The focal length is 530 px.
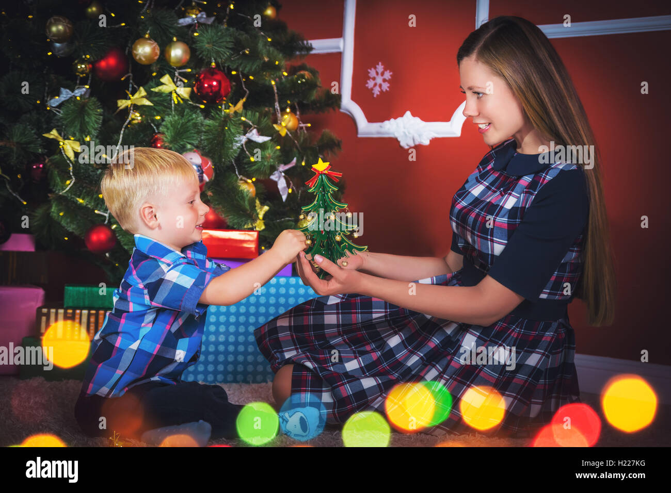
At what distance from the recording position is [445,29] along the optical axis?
2350mm

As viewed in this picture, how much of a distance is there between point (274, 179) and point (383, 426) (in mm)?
1109

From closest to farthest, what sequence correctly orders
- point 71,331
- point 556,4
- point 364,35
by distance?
point 71,331 < point 556,4 < point 364,35

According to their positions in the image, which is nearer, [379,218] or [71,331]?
[71,331]

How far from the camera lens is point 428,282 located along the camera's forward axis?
4.54 ft

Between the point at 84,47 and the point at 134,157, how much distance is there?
32.9 inches

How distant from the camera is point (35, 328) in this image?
176 centimetres

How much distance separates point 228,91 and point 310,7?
3.49 feet

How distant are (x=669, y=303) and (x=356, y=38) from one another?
1.77 m

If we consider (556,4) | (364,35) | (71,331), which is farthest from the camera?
(364,35)

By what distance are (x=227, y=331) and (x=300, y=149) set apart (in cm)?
85

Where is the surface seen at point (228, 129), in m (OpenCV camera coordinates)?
(-0.37, -0.40, 1.82)

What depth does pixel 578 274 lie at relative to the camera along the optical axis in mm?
1229

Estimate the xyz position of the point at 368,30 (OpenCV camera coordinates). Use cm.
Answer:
(16, -103, 254)

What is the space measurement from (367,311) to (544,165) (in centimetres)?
53

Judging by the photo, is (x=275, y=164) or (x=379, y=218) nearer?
(x=275, y=164)

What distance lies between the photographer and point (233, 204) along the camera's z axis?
6.11 feet

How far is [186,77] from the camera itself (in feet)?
6.45

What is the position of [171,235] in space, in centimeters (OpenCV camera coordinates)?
(-38, -3, 125)

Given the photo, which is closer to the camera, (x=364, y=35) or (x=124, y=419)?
(x=124, y=419)

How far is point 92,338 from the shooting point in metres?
1.74

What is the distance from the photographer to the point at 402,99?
2.47 m

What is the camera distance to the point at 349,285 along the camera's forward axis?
114 centimetres
